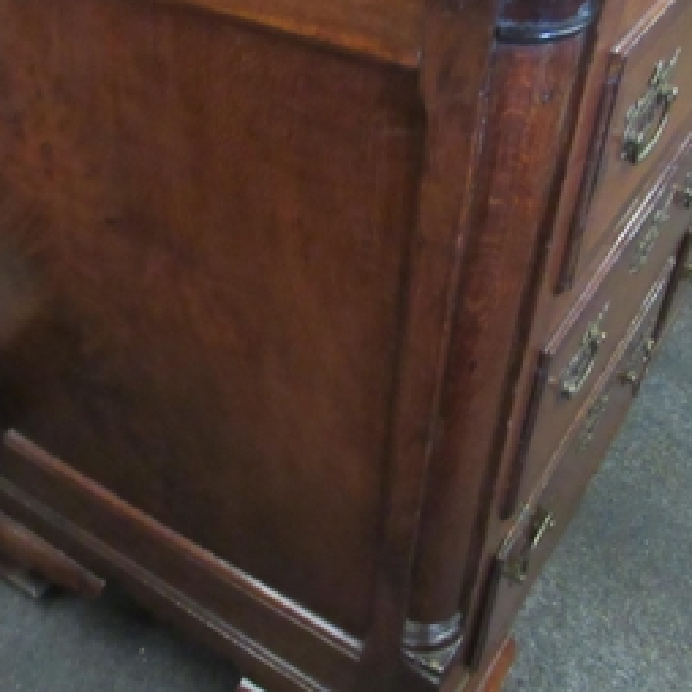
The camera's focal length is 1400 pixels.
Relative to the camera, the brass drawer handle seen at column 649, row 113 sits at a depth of 99.0 centimetres.
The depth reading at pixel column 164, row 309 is 115.0 centimetres.
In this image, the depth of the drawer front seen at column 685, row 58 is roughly 107.1 centimetres.
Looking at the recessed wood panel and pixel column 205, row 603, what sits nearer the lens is the recessed wood panel.
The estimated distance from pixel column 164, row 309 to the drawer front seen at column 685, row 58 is 45.2 centimetres.
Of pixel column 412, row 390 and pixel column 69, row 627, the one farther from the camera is pixel column 69, row 627.
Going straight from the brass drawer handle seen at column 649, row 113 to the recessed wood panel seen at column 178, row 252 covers 36.4 centimetres.
